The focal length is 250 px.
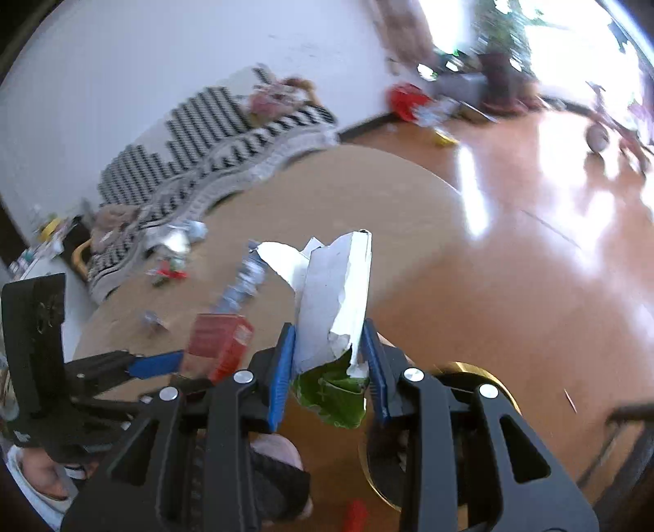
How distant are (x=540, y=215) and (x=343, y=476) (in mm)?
1149

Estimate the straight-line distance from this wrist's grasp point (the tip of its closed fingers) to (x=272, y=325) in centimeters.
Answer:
17.8

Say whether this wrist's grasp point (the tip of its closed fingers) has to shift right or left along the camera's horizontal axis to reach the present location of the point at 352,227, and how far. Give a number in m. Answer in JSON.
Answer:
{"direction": "right", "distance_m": 0.033}

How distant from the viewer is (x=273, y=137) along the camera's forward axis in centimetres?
105.1

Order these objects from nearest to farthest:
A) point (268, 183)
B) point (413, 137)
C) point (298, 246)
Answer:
1. point (298, 246)
2. point (268, 183)
3. point (413, 137)

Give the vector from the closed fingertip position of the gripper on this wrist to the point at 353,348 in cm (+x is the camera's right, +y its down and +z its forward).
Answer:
(1.0, -0.2, -2.6)

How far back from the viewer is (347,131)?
1.94 m

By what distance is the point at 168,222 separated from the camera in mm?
1014

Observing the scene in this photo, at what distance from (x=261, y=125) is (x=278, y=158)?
477mm

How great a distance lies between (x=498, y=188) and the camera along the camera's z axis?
95.5 centimetres

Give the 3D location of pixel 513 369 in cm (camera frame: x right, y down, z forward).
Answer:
(47.5, 25.7, 47.5)

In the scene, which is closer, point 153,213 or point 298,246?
point 298,246

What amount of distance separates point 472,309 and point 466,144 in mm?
1267

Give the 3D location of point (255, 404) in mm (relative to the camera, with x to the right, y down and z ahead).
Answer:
(-23, 42, 68)

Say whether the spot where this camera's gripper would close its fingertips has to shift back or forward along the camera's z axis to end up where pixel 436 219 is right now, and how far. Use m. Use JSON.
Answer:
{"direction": "forward", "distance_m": 0.180}

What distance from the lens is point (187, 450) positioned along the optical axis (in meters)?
0.05

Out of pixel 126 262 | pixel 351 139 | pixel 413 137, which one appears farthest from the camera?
pixel 351 139

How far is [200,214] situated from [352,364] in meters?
1.19

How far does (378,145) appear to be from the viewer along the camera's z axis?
172.5 cm

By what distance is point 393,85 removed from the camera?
1.82 metres

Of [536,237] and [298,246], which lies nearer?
[298,246]

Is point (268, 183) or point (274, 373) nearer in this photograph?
point (274, 373)

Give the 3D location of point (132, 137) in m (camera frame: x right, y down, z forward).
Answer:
(-1.409, -0.940, 1.196)

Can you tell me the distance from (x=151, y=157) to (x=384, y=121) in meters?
1.96

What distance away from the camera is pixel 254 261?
355mm

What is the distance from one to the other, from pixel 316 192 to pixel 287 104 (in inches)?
39.90

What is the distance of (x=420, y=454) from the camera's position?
45 mm
